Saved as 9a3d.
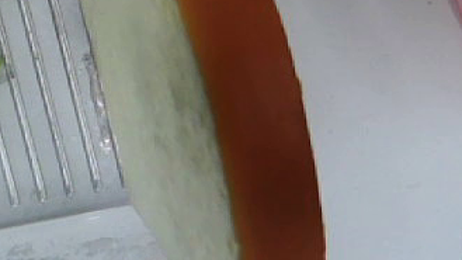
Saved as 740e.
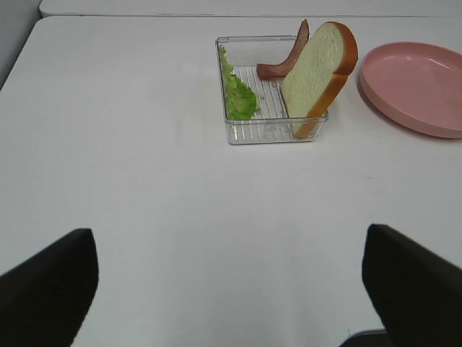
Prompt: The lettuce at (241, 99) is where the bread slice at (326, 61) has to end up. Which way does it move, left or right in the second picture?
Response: Left.

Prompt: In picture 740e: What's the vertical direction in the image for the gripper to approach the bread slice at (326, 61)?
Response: Up.

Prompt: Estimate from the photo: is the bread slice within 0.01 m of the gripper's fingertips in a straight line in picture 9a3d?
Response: No.

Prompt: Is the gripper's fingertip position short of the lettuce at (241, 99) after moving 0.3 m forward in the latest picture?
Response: Yes.

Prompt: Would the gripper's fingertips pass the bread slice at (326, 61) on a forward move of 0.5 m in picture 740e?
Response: Yes.

